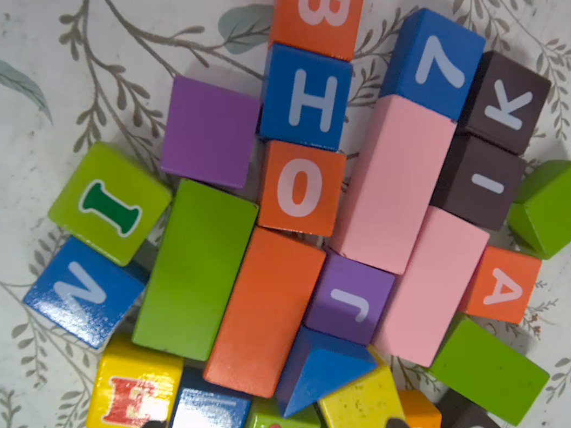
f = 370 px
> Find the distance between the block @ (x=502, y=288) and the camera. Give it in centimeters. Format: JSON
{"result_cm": 15.9}
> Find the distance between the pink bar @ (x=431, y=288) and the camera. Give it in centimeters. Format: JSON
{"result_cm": 15.3}
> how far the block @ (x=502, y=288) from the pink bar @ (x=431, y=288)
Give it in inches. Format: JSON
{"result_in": 1.4}
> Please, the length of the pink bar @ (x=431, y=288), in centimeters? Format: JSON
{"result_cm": 6.0}
